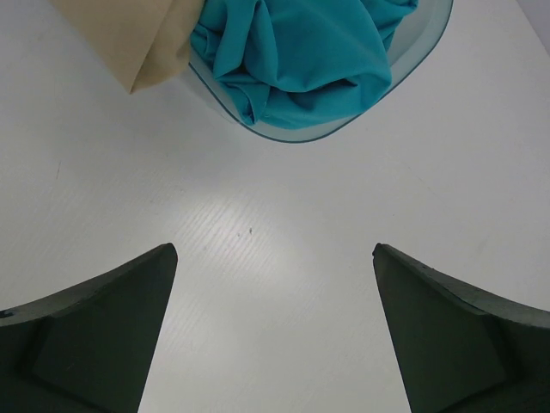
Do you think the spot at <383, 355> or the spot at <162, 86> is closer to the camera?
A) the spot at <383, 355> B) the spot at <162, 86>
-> B) the spot at <162, 86>
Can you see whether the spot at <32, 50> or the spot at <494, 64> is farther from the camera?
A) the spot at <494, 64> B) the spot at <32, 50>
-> A) the spot at <494, 64>
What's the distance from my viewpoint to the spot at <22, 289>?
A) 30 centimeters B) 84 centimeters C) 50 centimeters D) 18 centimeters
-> A) 30 centimeters
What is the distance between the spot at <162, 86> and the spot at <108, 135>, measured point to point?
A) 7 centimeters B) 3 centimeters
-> A) 7 centimeters
